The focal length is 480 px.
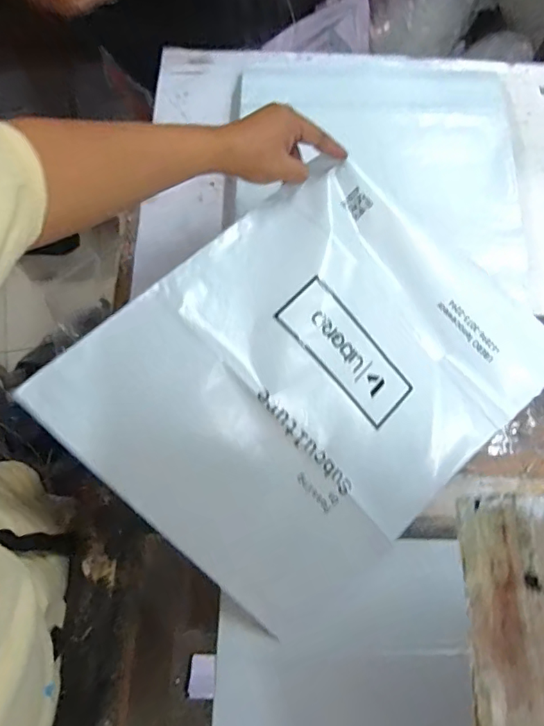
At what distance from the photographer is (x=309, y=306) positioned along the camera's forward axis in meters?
0.550

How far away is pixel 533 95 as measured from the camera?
0.803m

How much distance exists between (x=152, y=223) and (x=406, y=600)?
60.6 cm

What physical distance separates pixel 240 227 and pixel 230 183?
188mm

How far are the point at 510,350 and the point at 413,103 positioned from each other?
401 millimetres

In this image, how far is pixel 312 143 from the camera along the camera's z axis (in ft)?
1.858

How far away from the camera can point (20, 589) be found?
1.199 feet

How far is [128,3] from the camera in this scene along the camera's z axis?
4.013 feet

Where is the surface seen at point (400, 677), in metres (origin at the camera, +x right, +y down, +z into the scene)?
(0.149, 0.360, 0.524)

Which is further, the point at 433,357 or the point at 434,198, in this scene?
the point at 434,198

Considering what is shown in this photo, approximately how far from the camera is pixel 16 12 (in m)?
1.197

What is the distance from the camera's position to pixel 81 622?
0.546 meters

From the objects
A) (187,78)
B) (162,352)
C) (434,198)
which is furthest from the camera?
(187,78)

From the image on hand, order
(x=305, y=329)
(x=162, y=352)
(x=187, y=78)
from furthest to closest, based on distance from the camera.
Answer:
(x=187, y=78) > (x=305, y=329) > (x=162, y=352)

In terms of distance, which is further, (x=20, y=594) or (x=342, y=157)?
(x=342, y=157)

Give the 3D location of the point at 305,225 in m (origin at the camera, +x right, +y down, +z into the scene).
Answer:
(0.042, -0.158, 0.573)

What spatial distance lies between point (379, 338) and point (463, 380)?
0.387 ft

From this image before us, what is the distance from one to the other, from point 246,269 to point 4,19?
1113 millimetres

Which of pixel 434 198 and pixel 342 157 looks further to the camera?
pixel 434 198

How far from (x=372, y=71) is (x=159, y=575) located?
77.5cm

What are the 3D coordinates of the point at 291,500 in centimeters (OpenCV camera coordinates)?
(2.4, 15.4, 52.7)

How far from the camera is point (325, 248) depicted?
571 mm

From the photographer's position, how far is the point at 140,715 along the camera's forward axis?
1.686 ft
